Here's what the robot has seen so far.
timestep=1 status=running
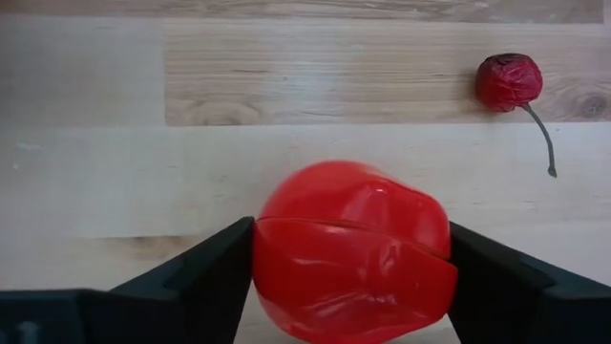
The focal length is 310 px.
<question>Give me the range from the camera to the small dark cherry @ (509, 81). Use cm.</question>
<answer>11.8</answer>
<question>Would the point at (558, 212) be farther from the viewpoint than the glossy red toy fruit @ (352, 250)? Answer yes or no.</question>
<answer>Yes.</answer>
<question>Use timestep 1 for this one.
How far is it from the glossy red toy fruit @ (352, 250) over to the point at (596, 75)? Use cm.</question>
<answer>14.5</answer>
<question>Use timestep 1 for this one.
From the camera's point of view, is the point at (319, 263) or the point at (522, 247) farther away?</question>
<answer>point at (522, 247)</answer>
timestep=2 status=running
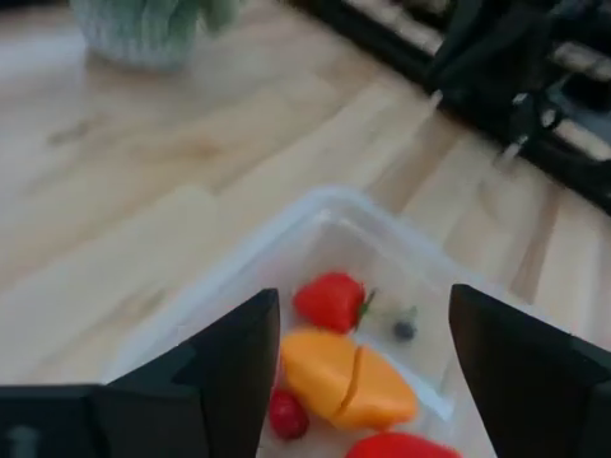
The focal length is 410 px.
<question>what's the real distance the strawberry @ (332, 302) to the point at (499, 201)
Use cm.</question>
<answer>26.2</answer>
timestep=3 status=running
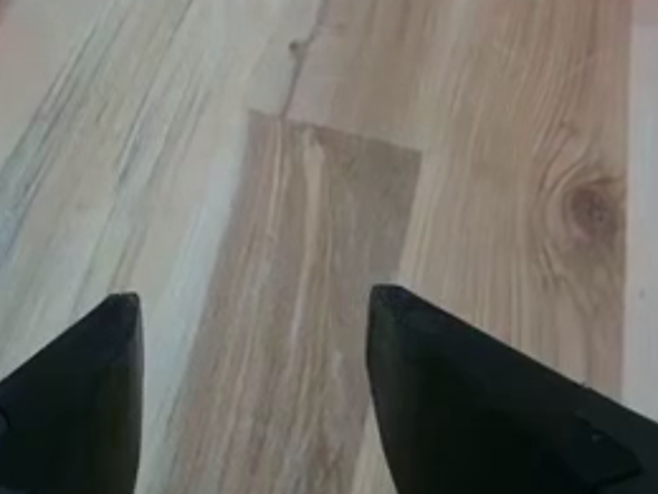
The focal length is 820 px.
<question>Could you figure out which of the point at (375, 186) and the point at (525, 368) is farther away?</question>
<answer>point at (375, 186)</answer>
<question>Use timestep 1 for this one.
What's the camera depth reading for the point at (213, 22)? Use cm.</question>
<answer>12.3</answer>
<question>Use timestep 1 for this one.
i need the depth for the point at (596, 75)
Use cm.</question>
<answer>13.5</answer>
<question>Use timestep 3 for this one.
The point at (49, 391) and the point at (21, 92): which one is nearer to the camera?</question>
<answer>point at (49, 391)</answer>
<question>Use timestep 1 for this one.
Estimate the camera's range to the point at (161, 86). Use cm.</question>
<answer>12.2</answer>
